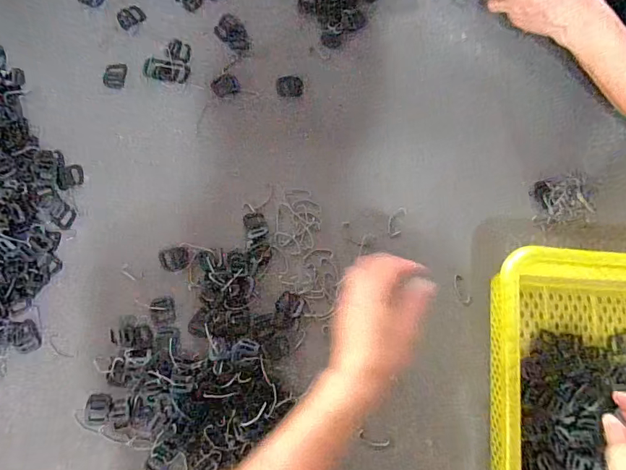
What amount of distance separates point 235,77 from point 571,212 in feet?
1.529

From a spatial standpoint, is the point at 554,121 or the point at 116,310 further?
the point at 554,121

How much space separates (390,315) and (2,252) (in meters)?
0.438

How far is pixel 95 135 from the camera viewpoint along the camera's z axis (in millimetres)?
513

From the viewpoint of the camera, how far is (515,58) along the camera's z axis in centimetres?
56.5

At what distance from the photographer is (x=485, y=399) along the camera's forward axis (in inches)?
19.54

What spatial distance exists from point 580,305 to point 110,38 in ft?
2.244

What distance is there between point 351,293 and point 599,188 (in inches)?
15.35

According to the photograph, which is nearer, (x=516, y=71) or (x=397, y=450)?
(x=397, y=450)

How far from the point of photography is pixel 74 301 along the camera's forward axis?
48.4 centimetres

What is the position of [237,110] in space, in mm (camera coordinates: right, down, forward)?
(-96, -158, 528)

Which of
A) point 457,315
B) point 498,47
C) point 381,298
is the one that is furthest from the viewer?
point 498,47

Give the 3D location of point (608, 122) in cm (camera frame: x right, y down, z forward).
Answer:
(38.8, -14.8, 54.4)

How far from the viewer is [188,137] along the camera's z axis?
52.2 centimetres

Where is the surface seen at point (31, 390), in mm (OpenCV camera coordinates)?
(-322, 178, 474)

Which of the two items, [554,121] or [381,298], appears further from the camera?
[554,121]

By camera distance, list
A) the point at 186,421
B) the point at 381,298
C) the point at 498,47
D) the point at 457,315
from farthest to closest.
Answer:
the point at 498,47 → the point at 457,315 → the point at 186,421 → the point at 381,298

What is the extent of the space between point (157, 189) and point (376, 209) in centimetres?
27.3

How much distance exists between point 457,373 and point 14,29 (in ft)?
2.294

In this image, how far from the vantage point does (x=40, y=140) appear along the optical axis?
50.3 centimetres

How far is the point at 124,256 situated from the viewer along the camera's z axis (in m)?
0.495

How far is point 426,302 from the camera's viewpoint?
37.3cm

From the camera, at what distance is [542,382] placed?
1.632 feet
